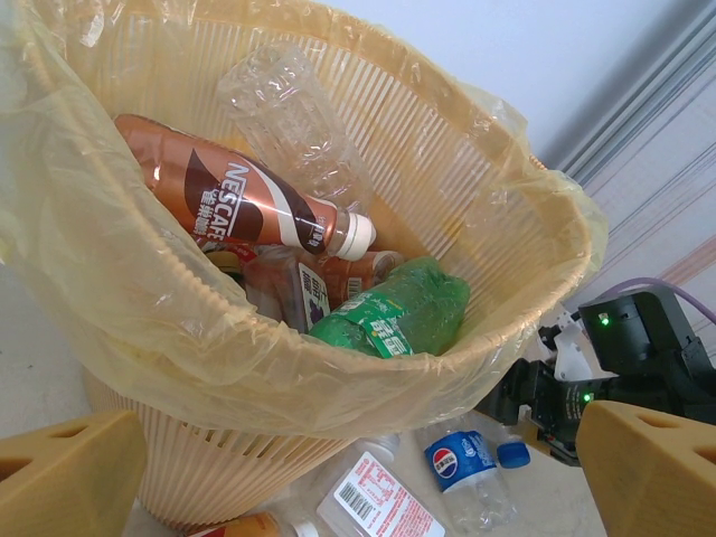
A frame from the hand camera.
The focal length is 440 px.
Prompt: What forward advance puts the fingertips level with the green bottle at [395, 317]?
Response: 13.2 centimetres

Prompt: How far do the fingertips need to slide left or right to match up with the green bottle at [395, 317]?
Response: 2.1 centimetres to the right

